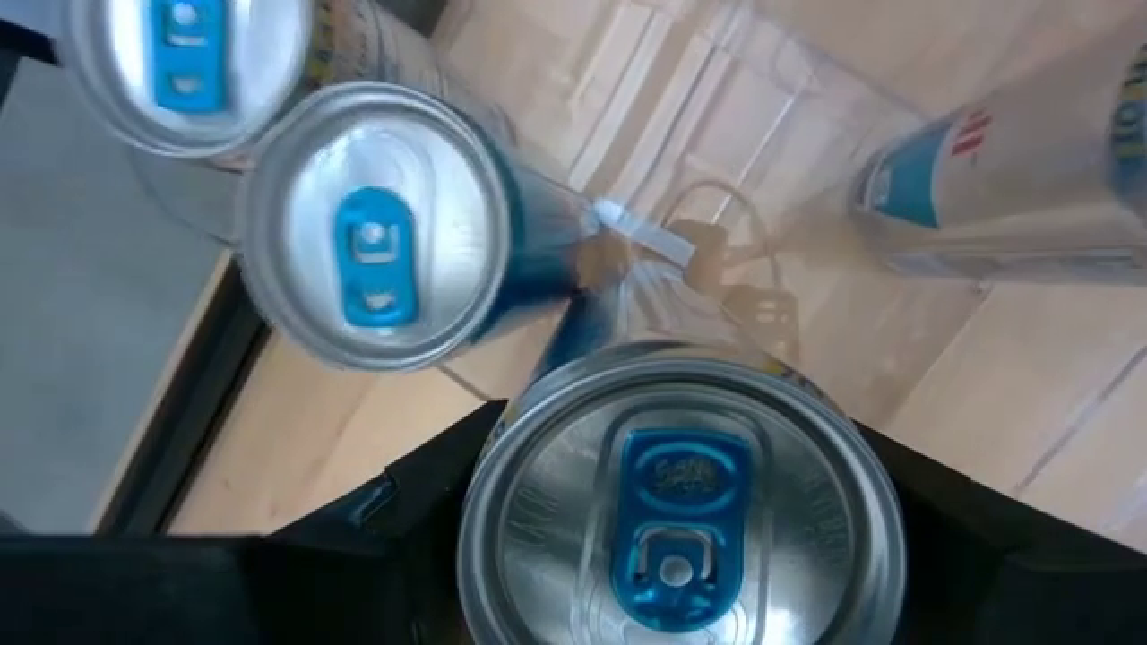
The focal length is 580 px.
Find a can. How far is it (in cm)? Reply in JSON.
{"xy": [683, 513], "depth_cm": 6.8}
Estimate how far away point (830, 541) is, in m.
0.069
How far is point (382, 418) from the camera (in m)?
0.258
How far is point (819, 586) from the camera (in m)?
0.070
